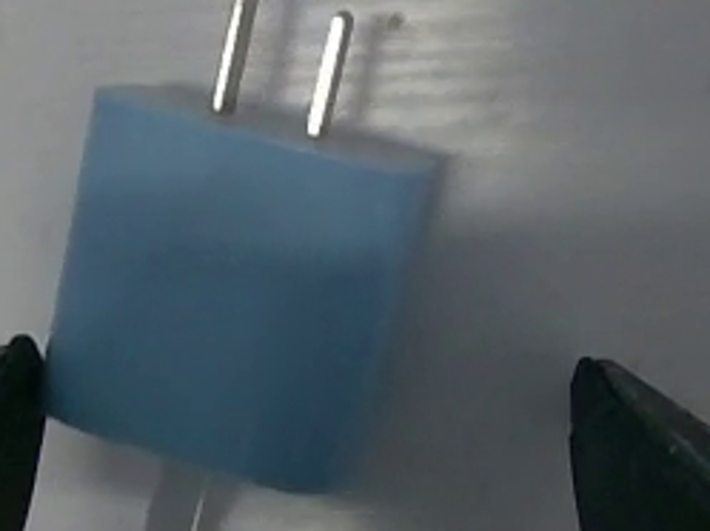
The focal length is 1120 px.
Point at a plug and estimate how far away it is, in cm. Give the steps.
Pixel: (243, 238)
Edge pixels: (77, 197), (408, 272)
Apparent size = √((408 - 77)² + (272 - 197)²) = 339 px
Physical size ≈ 4.3 cm
Distance = focal length · physical size / apparent size = 1120 · 4.3 / 339 = 14.2 cm
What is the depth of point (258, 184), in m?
0.138
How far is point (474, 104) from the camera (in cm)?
14.8
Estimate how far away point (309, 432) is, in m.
0.144
